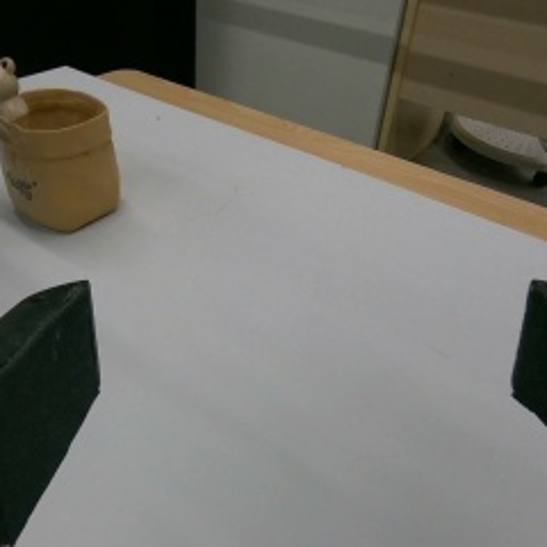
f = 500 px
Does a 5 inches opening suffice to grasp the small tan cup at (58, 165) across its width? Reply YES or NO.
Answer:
YES
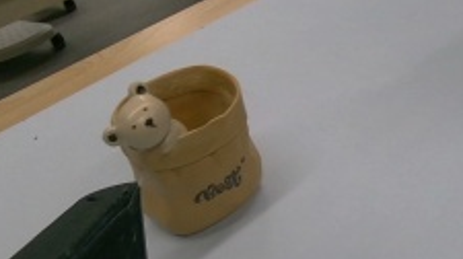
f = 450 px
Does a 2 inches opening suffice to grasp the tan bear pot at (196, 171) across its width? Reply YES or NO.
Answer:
NO
